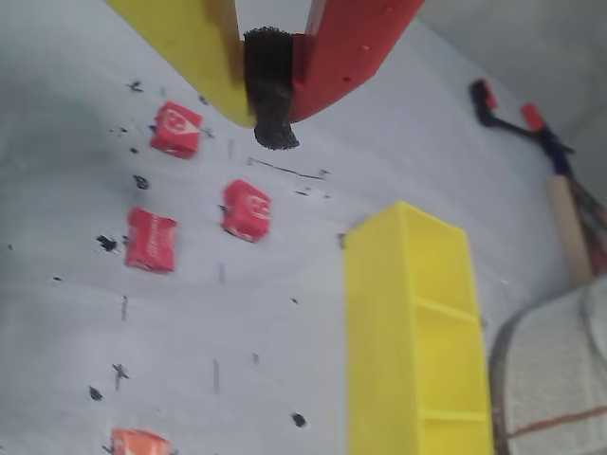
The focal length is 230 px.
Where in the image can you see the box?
(378,331)

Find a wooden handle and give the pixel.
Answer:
(569, 222)

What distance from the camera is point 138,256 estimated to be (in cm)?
22.9
